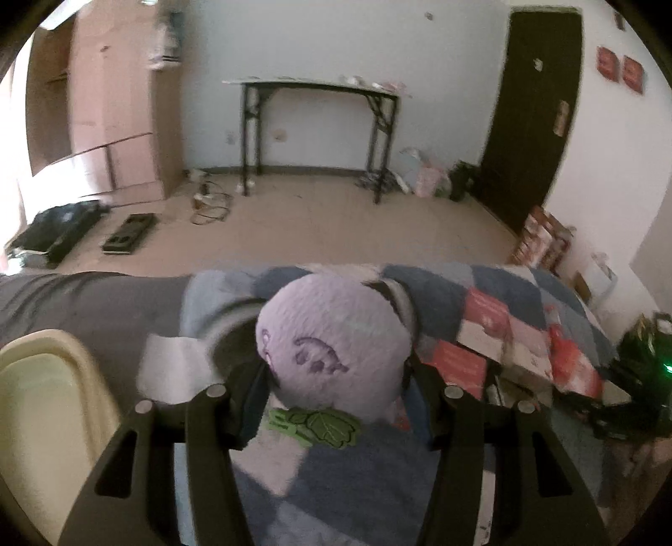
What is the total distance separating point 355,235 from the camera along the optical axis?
4.560 ft

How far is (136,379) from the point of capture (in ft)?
0.613

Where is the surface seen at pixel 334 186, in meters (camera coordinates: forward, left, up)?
(1.863, -0.020, 0.676)

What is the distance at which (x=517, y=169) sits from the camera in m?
1.559

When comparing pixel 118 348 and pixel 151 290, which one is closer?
pixel 118 348

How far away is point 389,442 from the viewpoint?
0.178m

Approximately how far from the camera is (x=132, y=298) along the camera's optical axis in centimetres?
25.1

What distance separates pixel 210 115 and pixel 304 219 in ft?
3.713

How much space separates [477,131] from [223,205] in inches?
87.40

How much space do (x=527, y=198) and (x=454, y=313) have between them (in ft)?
6.378

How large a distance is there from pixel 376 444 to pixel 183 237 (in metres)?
1.306

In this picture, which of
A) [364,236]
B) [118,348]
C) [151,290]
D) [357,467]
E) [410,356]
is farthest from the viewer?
[364,236]

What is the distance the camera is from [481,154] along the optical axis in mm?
1999

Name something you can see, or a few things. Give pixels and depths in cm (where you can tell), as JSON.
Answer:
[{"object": "cream tray", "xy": [50, 403]}, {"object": "purple plush toy", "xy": [331, 348], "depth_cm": 9.5}]

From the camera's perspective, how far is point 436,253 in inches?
54.19

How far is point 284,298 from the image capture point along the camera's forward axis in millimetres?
105

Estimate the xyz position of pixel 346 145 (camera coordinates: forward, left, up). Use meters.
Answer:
(1.861, -0.110, 1.030)

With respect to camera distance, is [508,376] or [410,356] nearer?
[410,356]
